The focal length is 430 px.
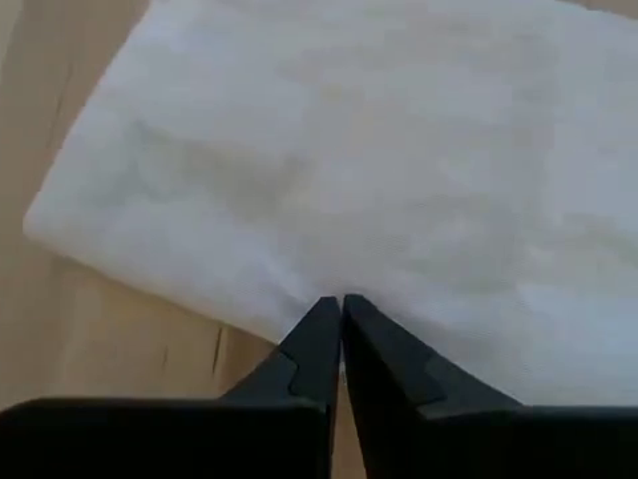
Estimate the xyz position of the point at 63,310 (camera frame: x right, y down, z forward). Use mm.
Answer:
(-67, 19, 110)

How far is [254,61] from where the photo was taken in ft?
0.39

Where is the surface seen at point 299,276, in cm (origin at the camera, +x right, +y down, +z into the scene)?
(-0.5, 0.9, 10.9)

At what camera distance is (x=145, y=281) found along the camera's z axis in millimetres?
108

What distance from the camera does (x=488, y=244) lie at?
110 mm

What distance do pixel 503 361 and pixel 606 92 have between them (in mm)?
79

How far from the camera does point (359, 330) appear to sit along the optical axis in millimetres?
84

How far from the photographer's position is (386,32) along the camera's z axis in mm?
122

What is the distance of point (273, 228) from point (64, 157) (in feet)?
0.20

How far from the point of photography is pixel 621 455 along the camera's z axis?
35mm

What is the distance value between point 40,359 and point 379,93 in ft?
0.37

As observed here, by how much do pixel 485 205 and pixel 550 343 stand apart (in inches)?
1.46

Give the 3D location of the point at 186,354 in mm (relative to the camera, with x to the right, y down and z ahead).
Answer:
(-34, 29, 108)

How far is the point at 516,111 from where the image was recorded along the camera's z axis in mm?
118

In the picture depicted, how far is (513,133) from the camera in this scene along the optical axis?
0.383 ft

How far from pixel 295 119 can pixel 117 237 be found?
56 mm

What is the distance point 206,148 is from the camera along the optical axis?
112 millimetres

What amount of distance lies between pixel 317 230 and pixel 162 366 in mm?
52
